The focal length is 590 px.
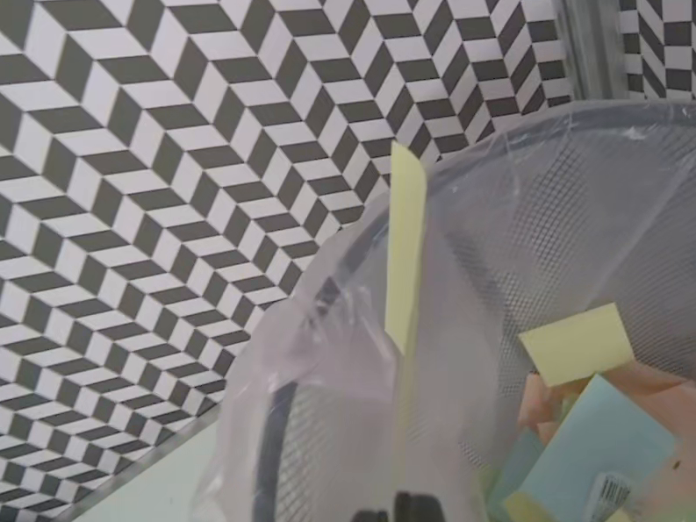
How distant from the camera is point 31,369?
0.45 meters

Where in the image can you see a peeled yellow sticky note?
[406,244]

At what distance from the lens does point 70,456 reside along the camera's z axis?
1.747 feet

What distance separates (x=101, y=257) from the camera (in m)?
0.40

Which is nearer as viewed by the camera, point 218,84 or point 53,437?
point 218,84

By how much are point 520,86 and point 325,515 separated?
0.34 meters

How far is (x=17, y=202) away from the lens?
0.35 meters

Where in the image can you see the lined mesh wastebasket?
(557, 232)

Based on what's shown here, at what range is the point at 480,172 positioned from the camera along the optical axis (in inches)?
9.08

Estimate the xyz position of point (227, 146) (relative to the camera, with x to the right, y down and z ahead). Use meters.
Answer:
(-0.080, -0.072, 0.383)

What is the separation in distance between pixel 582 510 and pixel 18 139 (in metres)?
0.35

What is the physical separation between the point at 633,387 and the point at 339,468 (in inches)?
7.62

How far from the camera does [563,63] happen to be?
438 millimetres

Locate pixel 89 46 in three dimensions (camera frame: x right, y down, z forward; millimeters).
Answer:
(-139, -108, 302)

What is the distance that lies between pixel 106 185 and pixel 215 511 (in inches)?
9.04

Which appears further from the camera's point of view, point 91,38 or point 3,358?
point 3,358

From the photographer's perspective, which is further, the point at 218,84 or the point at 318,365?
the point at 218,84

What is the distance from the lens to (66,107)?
1.051 feet

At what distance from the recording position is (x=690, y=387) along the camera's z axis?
12.49 inches
